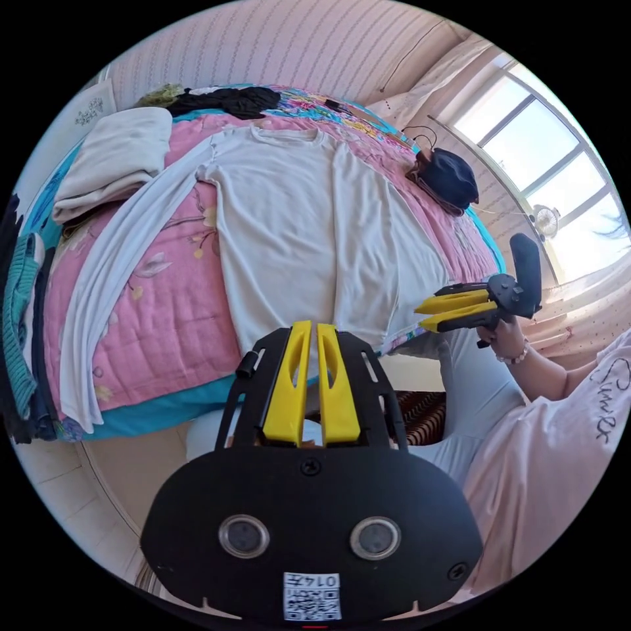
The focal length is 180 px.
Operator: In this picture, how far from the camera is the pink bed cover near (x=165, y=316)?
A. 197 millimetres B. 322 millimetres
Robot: A
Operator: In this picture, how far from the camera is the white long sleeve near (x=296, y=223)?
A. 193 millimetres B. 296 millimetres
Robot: B
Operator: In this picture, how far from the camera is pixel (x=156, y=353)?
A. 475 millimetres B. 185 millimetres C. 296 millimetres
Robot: B
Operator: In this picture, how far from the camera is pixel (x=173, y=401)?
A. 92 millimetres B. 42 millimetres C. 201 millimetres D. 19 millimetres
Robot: C
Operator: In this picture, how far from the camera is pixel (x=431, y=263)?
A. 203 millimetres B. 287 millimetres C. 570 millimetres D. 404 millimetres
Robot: D
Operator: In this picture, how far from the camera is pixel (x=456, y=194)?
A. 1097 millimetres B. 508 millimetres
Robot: B
